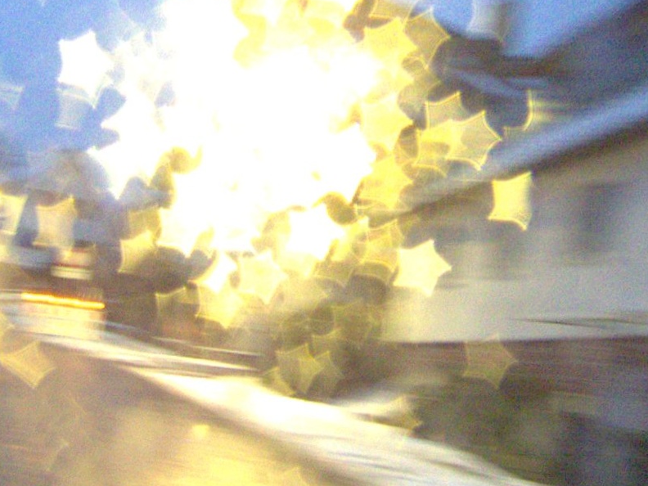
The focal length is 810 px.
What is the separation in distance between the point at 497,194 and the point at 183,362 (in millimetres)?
11674

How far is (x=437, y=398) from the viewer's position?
11840 millimetres

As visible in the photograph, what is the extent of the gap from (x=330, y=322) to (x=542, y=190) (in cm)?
500

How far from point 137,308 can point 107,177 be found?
6390mm

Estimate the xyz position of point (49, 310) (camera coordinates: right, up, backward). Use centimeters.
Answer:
(-891, -206, -2529)

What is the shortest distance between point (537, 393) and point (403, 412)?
2.00 meters

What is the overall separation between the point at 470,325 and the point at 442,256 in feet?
7.05

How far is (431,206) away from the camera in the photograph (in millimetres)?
15874

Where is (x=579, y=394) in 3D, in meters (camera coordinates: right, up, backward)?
(3.44, -2.01, -11.45)

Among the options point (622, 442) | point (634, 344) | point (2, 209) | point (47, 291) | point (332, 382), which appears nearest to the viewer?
point (622, 442)

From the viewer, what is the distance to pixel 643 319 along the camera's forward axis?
417 inches

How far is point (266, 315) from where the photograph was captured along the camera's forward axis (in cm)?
1791

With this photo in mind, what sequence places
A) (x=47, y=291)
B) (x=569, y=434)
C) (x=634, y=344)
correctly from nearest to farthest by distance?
(x=634, y=344), (x=569, y=434), (x=47, y=291)

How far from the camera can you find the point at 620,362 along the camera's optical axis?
37.1ft

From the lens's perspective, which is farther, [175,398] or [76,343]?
[76,343]

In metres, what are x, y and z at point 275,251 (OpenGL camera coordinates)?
(-1.11, -0.19, -18.03)

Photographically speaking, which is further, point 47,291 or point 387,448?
point 47,291

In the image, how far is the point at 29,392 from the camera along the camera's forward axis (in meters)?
24.7

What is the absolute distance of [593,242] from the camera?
40.8ft

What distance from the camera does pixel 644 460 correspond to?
9528mm

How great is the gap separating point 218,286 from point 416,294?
11472mm

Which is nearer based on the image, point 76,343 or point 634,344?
point 634,344

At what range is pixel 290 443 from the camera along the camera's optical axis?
10.5m
